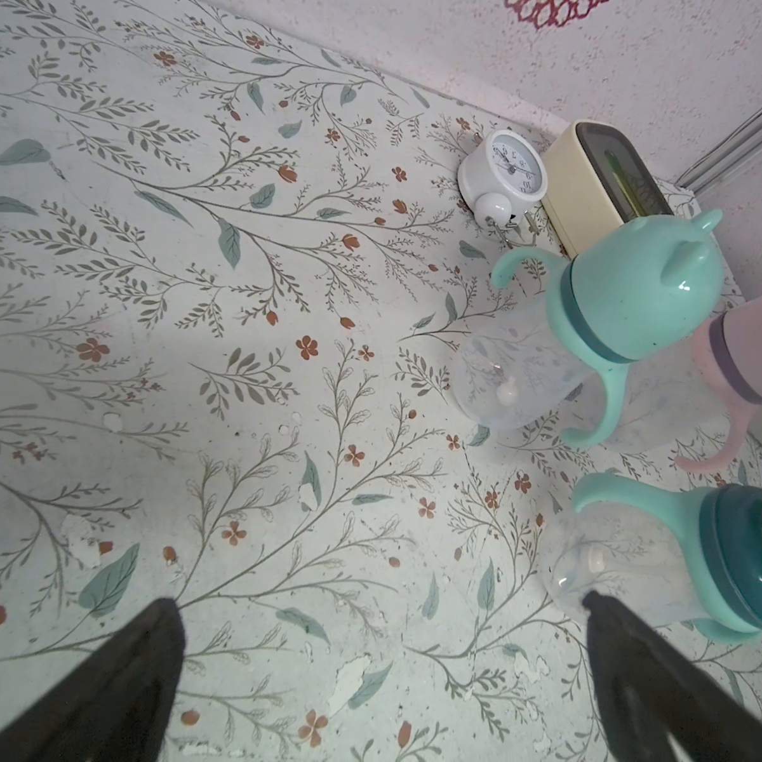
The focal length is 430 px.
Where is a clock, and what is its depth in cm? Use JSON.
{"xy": [503, 176], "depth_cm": 41.5}
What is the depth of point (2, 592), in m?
0.19
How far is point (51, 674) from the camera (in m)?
0.19
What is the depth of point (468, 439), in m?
0.33
